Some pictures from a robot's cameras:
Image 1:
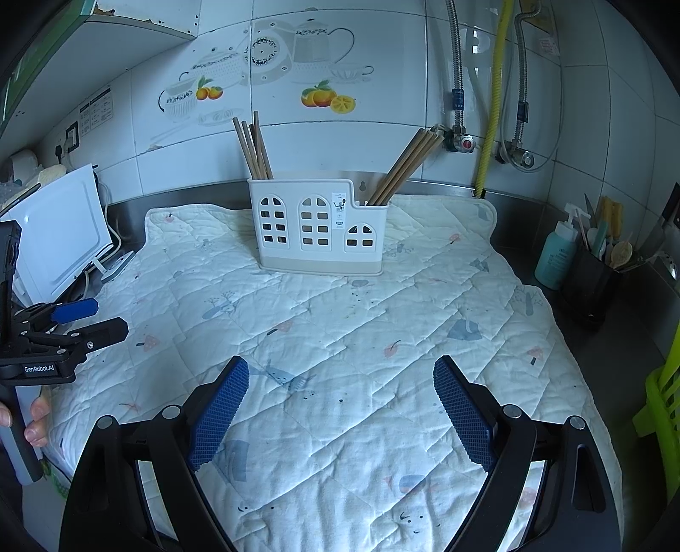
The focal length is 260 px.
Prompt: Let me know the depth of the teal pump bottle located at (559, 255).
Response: 33.6cm.

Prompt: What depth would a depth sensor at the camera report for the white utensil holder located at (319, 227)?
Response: 35.0cm.

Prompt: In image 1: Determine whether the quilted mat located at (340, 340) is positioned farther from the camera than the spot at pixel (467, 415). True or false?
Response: True.

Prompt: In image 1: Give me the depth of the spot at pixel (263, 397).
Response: 22.1cm.

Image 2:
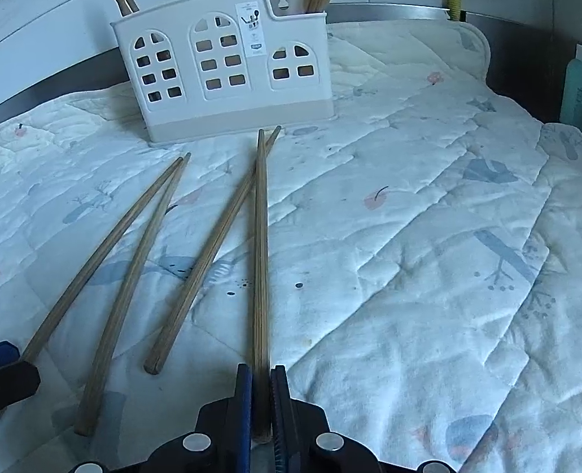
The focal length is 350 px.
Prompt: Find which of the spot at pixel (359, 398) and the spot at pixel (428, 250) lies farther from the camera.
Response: The spot at pixel (428, 250).

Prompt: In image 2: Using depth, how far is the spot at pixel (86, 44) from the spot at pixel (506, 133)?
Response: 54.0cm.

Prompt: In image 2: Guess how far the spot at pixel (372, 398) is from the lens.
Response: 11.1cm.

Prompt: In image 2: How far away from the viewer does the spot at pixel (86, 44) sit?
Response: 39.1cm.

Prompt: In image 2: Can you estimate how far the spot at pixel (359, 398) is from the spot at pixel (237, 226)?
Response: 12.1cm.

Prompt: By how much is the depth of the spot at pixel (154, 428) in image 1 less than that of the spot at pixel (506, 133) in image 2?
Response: 21.9cm.

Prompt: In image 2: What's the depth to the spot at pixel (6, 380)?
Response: 10.3cm.

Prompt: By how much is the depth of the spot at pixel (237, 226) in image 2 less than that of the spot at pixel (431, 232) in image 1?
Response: 28.5cm.

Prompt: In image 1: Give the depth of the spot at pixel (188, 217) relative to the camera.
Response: 49.2cm.

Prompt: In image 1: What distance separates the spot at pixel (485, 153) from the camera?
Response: 40.3cm.

